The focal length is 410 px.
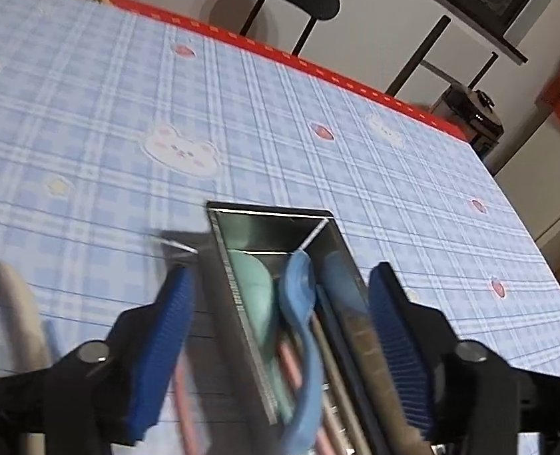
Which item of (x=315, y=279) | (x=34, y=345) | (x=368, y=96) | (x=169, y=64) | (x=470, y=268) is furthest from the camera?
(x=368, y=96)

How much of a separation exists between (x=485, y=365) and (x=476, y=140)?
140.0cm

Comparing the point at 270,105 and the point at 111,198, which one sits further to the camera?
the point at 270,105

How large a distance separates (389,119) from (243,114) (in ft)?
0.900

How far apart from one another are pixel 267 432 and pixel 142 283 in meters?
0.110

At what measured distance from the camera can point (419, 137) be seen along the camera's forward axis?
1.956 feet

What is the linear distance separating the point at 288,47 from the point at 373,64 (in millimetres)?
370

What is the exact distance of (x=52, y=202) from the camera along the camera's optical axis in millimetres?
226

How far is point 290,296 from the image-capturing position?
0.797 feet

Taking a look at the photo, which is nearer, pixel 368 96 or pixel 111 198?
pixel 111 198

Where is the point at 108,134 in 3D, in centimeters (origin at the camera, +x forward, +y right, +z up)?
(28.5, -13.0, 6.7)

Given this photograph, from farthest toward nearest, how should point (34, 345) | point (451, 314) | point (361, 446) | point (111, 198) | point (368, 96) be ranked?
point (368, 96)
point (451, 314)
point (111, 198)
point (361, 446)
point (34, 345)

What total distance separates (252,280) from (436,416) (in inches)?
7.19

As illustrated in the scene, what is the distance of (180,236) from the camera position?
264 mm

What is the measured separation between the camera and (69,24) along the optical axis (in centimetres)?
34.5

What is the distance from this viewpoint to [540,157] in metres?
1.637

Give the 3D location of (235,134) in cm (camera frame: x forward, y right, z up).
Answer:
(36.6, -4.1, 8.4)

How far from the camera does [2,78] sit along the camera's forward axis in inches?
10.13

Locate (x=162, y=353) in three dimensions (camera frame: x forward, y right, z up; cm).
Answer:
(9.4, -2.8, -3.1)

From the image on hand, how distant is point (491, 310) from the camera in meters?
0.389

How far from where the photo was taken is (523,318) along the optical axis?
0.414 meters

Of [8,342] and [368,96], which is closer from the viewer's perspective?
[8,342]

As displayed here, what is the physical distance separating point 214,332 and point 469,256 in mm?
325
